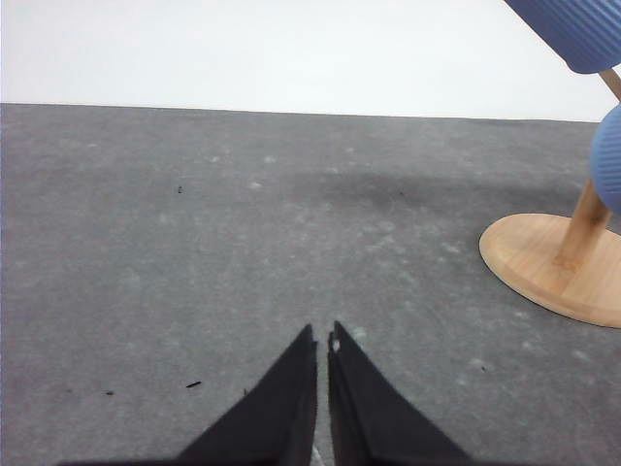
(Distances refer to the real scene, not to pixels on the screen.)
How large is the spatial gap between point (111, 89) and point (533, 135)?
0.650m

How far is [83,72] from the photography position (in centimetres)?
64.2

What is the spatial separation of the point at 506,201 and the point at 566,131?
343 millimetres

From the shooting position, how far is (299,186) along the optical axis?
48.2 cm

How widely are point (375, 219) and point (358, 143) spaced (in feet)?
0.698

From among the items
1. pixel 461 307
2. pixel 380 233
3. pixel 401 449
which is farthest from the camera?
pixel 380 233

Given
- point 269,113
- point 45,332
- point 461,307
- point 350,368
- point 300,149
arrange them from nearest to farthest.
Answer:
point 350,368 → point 45,332 → point 461,307 → point 300,149 → point 269,113

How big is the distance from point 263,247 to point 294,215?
0.064 meters

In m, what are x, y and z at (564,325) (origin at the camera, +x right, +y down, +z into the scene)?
(0.174, 0.068, 0.321)

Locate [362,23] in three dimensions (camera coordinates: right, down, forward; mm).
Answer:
(59, -312, 662)

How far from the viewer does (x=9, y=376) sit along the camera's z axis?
0.247 metres

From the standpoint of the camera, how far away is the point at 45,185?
44.0 cm

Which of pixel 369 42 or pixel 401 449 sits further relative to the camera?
pixel 369 42

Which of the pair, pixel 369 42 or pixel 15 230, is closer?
pixel 15 230

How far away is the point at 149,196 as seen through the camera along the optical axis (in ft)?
1.438

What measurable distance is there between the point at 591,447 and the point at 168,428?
0.223 m

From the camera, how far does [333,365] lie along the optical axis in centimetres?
10.4

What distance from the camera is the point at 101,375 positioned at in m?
0.253

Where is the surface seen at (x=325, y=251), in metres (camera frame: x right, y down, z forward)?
(0.002, 0.017, 0.378)

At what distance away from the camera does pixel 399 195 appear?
0.484 m

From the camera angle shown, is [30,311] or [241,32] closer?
[30,311]

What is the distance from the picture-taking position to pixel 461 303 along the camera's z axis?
1.093 feet

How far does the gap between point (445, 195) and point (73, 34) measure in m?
0.552
